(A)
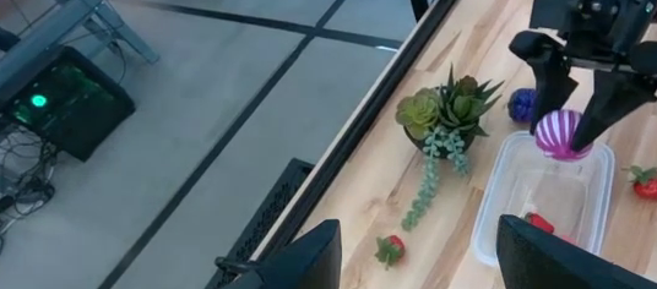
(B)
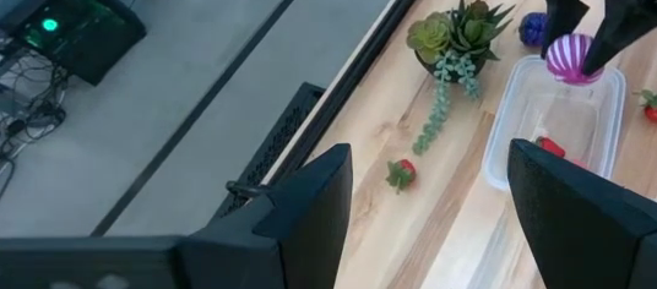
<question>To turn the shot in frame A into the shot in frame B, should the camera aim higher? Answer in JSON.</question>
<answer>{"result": "no"}</answer>
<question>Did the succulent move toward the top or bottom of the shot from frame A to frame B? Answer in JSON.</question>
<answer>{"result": "top"}</answer>
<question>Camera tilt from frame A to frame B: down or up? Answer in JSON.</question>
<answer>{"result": "down"}</answer>
